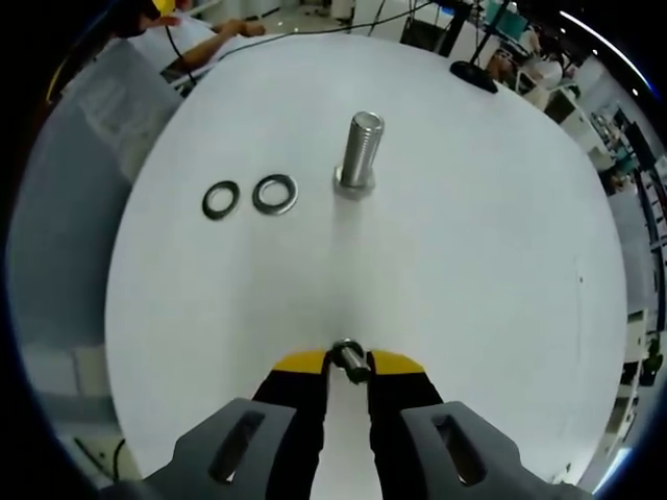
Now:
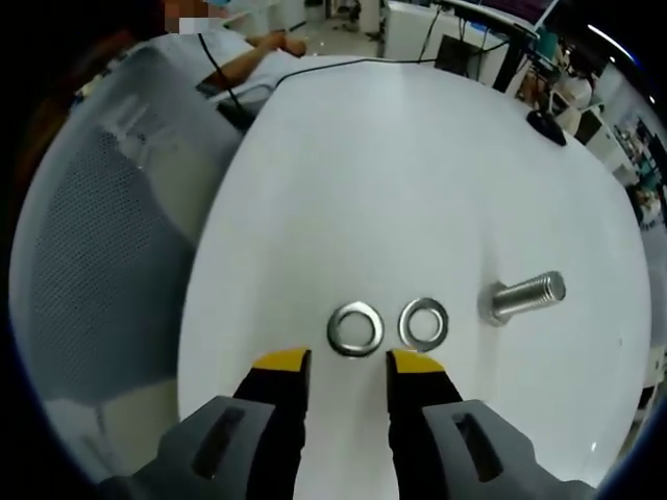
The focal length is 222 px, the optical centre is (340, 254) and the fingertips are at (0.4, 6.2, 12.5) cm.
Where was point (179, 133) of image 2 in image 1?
[149, 119]
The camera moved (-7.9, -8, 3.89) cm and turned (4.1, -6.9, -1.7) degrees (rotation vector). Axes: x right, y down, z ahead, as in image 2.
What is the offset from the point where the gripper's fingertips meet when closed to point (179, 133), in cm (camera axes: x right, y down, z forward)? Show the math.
In image 1: (149, 119)
Lens distortion: too large to triangulate
Depth ~ 14.5 cm
Right of the camera ~ -15.3 cm
Down from the camera ~ -11.5 cm
From the fingertips = (right, down, depth) - fingertips = (-15.3, -11.5, 14.5) - (0.4, 6.2, 12.5) = (-15.7, -17.7, 2.0) cm
Between the fingers? no
